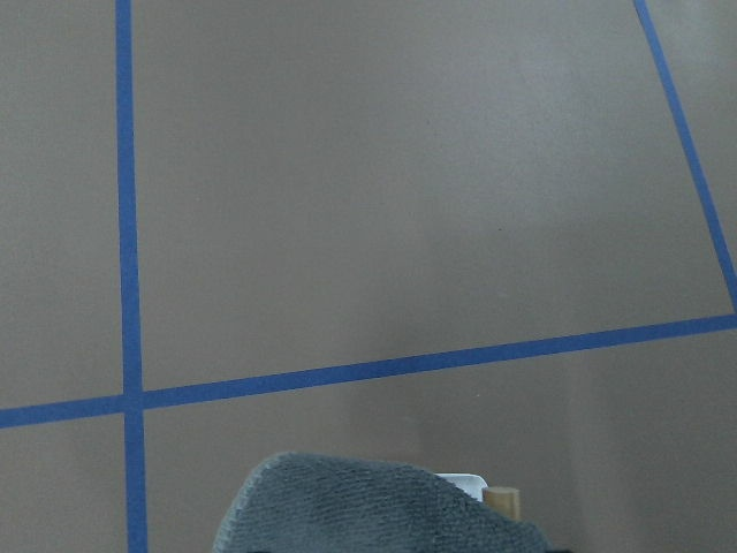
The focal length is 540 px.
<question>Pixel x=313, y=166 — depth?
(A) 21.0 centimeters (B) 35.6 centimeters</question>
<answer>(B) 35.6 centimeters</answer>
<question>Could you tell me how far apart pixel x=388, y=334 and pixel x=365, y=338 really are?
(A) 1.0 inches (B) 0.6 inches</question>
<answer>(B) 0.6 inches</answer>
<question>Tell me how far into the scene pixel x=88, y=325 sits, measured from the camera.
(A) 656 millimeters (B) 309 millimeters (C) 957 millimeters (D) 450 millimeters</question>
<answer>(B) 309 millimeters</answer>
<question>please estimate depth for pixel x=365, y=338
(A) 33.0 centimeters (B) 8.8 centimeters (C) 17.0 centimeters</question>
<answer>(A) 33.0 centimeters</answer>
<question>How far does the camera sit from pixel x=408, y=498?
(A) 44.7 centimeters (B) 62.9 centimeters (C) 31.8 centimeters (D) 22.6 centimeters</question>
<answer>(D) 22.6 centimeters</answer>
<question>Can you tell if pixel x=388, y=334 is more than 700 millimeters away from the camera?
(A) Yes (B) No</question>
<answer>(B) No</answer>
